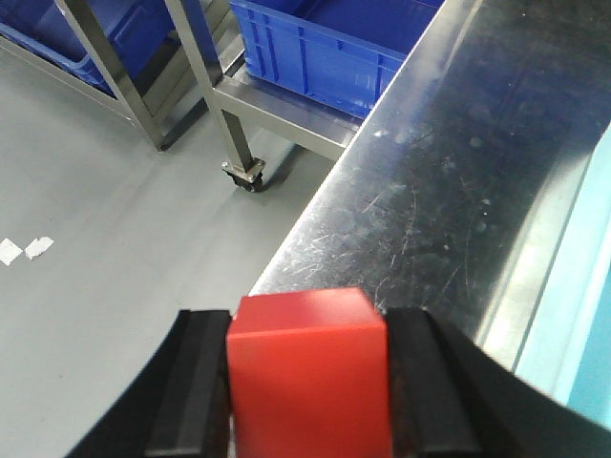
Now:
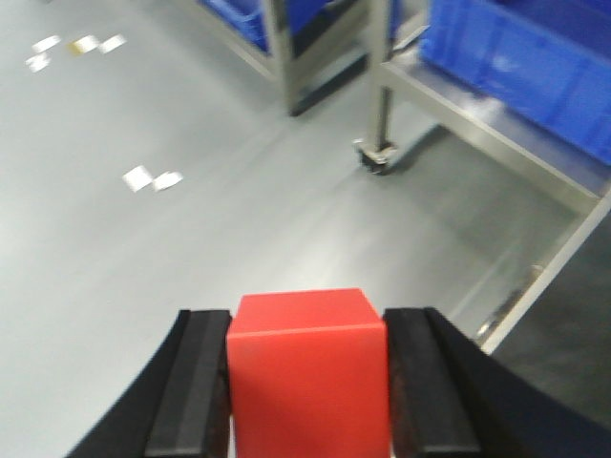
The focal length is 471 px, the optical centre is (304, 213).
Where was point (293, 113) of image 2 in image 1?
[161, 147]
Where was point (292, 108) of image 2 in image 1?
[159, 143]
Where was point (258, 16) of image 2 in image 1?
[89, 62]
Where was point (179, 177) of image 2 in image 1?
[51, 241]
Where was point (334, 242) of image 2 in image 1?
[224, 269]
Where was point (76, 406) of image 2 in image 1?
out of view
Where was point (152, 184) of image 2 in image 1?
[24, 254]
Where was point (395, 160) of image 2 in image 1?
[270, 174]
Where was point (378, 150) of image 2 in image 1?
[244, 169]
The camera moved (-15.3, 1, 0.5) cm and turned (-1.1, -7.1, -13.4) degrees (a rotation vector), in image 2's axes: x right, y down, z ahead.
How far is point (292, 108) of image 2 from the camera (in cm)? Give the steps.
Same point in image 1: (159, 143)
Lens distortion: small
With the camera's turn undone = (159, 143) rotated by (1.1, 7.1, 13.4) degrees = (240, 112)
Disparity in x = 240 - 292 = -52 px
Pixels from centre = 240 - 304 = -64 px
Depth = (focal length * move right - pixels from centre * move ahead) / disparity = (471 * (-15.3) - (-64) * 0.5) / (-52) = (-7206.3 - (-32)) / (-52) = -7174.3 / (-52) = 138.0 cm
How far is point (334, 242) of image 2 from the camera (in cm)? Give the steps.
Same point in image 1: (224, 269)
Lens distortion: small
With the camera's turn undone = (224, 269) rotated by (1.1, 7.1, 13.4) degrees = (273, 246)
Disparity in x = 273 - 334 = -61 px
Pixels from centre = 273 - 304 = -31 px
Depth = (focal length * move right - pixels from centre * move ahead) / disparity = (471 * (-15.3) - (-31) * 0.5) / (-61) = (-7206.3 - (-15.5)) / (-61) = -7190.8 / (-61) = 117.9 cm
